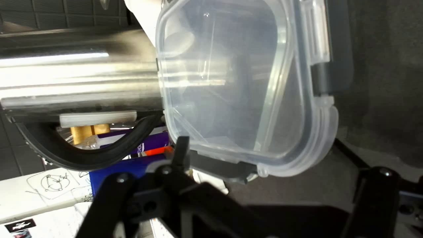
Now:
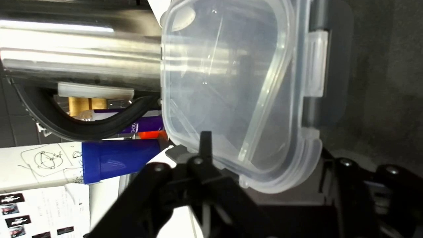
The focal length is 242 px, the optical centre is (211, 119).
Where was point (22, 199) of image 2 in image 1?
[33, 224]
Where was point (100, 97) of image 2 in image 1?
[103, 122]
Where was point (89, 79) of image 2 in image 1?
[90, 108]
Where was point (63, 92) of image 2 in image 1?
[65, 123]
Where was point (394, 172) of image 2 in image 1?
on the gripper
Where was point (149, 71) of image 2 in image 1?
[149, 91]
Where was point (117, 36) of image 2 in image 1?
[113, 60]
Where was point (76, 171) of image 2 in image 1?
[84, 189]
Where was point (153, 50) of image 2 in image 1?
[151, 68]
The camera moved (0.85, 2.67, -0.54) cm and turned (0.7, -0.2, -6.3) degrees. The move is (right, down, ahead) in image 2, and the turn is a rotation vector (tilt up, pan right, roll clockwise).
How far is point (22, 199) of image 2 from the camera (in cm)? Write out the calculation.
In image 1: (33, 224)
Lens distortion: small
Corrected for the turn = (33, 224) rotated by (-0.7, 0.2, 6.3) degrees = (23, 207)
Parallax in y = 207 - 199 = 8 px, too small to triangulate
Estimated depth ≈ 88.6 cm
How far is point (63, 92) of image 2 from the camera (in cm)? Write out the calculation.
In image 1: (65, 123)
Lens distortion: small
Corrected for the turn = (65, 123) rotated by (-0.7, 0.2, 6.3) degrees = (66, 110)
Parallax in y = 110 - 92 = 18 px
Pixels from centre = 110 - 119 = -9 px
Depth = (focal length * move down - pixels from centre * move ahead) / parallax = (242 * 2.67 - (-9) * (-0.54)) / 18 = (646.14 - 4.86) / 18 = 641.28 / 18 = 35.6 cm
